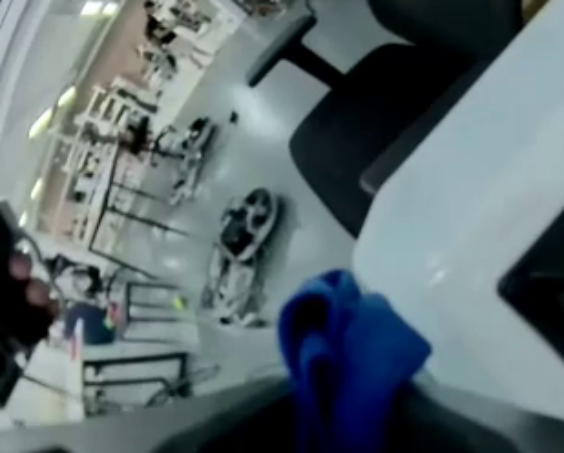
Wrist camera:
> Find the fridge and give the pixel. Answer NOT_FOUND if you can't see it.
NOT_FOUND
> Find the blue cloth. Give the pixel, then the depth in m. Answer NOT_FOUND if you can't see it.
(336, 333), 0.09 meters
